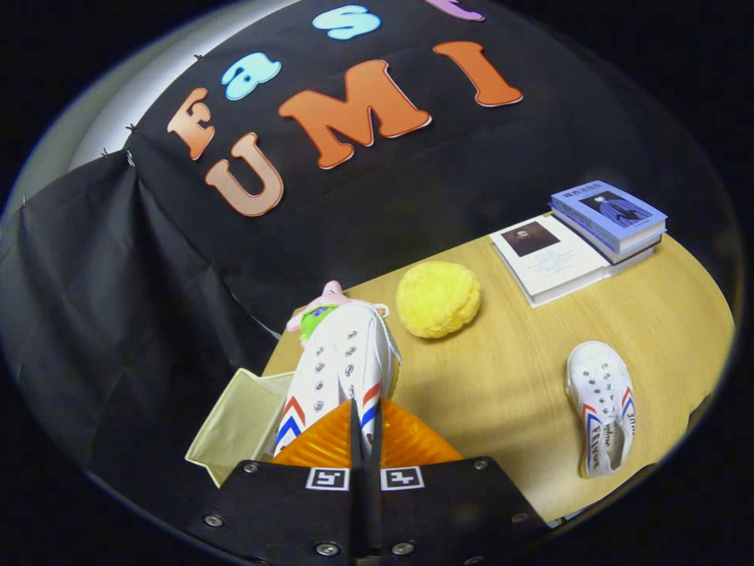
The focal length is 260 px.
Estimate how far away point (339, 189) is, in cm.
69.7
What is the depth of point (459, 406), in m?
0.33
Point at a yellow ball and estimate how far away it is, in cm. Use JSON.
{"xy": [438, 298], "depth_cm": 40.9}
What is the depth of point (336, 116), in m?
0.54
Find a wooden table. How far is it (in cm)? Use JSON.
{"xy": [509, 377], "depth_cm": 31.7}
